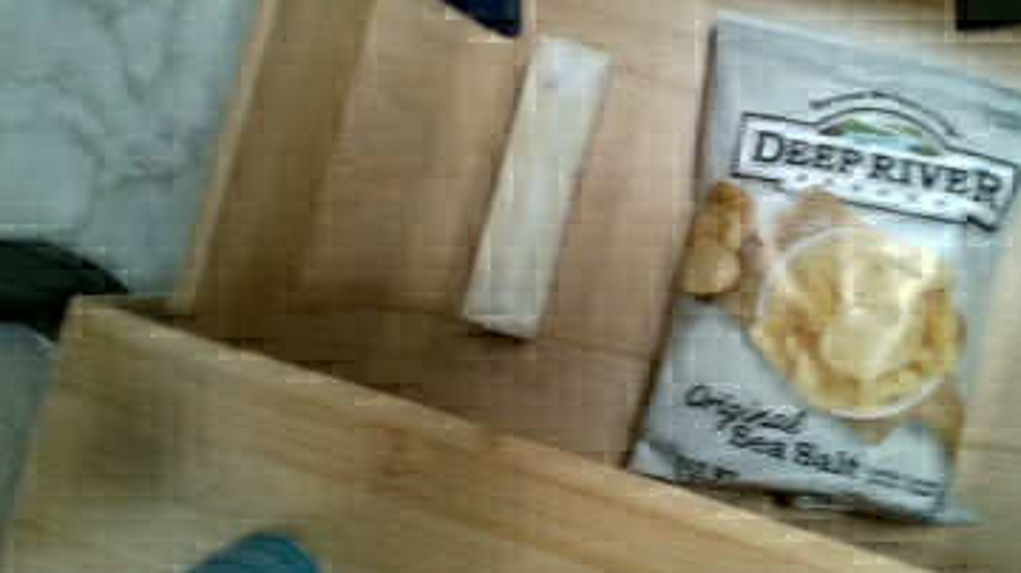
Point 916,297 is 7 centimetres above the countertop.
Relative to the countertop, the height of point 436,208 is 3 centimetres.
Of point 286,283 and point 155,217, point 155,217 is lower.
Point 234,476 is 12 centimetres above the countertop.
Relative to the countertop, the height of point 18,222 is 0 centimetres.
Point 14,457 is 7 centimetres above the countertop.
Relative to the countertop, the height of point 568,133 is 6 centimetres.
